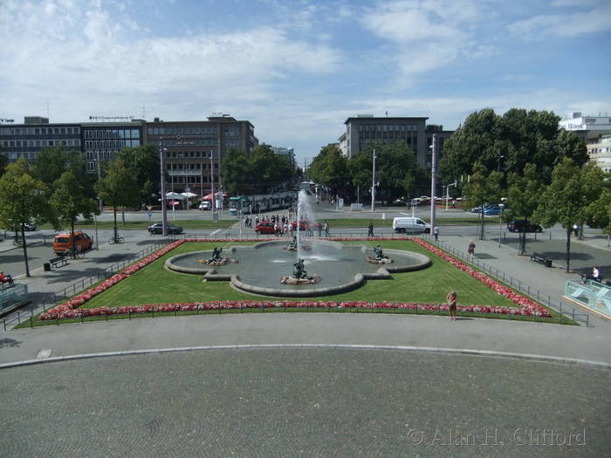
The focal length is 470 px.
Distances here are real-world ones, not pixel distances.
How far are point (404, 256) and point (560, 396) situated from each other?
74.6 ft

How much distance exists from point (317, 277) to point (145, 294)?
967 cm

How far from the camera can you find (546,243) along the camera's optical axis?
4381 cm

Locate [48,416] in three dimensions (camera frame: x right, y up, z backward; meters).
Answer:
(-6.89, -5.03, -12.46)

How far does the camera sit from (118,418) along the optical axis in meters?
12.3

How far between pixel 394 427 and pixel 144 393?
723 centimetres

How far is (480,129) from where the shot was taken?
2948 inches

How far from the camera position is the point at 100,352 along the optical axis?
55.4 feet

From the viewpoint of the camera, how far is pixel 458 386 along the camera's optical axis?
14.1 meters

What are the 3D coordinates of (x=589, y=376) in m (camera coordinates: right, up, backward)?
(9.10, -4.73, -14.90)

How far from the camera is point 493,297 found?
79.2 ft

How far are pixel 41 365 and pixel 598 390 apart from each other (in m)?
18.0

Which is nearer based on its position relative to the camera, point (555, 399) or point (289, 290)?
point (555, 399)

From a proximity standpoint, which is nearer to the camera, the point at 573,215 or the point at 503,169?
the point at 573,215

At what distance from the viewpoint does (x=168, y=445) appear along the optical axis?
36.4 ft

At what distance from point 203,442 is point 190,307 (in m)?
11.1

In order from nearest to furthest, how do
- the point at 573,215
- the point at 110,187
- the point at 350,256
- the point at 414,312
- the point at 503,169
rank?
the point at 414,312 → the point at 573,215 → the point at 350,256 → the point at 110,187 → the point at 503,169

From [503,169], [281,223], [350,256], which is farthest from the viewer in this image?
[503,169]

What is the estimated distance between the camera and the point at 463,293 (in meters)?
24.9

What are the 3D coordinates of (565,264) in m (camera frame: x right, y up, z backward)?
(18.55, -2.56, -33.22)

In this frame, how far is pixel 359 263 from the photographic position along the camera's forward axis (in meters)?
32.9

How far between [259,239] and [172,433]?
32.7m

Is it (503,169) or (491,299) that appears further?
(503,169)
